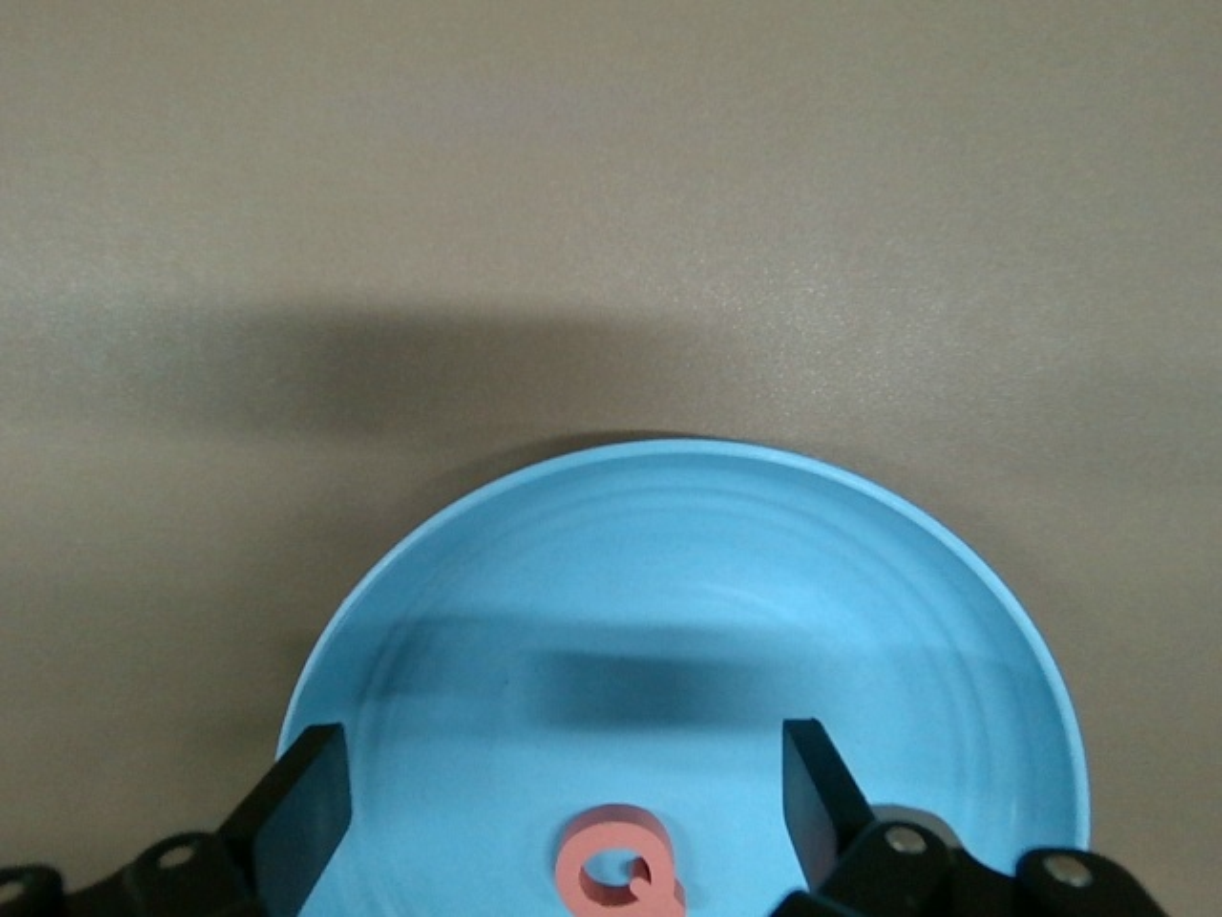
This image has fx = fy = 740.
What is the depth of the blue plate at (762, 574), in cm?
17.3
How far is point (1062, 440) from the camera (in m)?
0.191
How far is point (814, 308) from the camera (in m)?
0.187
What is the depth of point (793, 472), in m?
0.170
